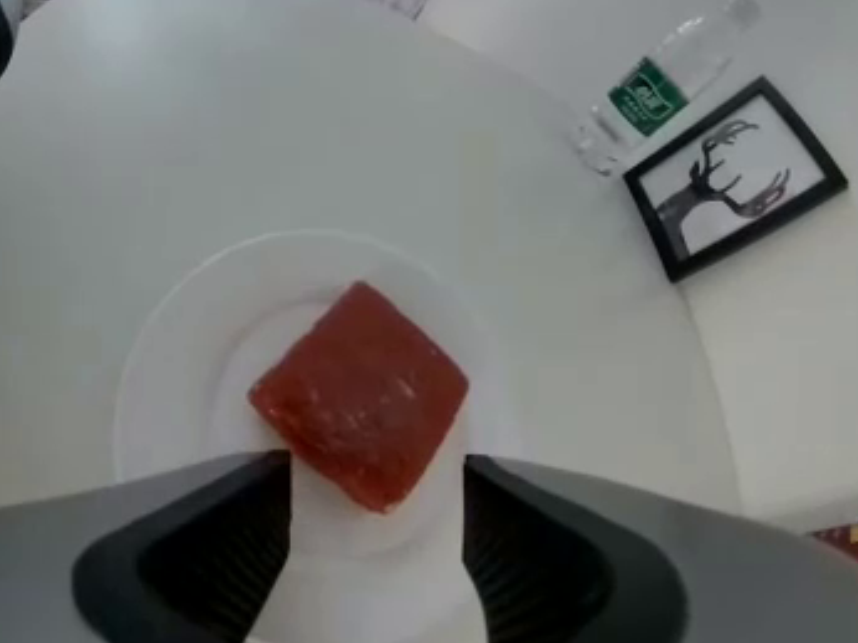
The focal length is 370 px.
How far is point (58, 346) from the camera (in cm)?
10.0
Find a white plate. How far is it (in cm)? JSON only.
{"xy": [365, 584], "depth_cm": 10.5}
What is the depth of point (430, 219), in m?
0.209
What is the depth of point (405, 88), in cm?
27.2
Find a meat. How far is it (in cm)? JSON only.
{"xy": [365, 398], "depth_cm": 11.9}
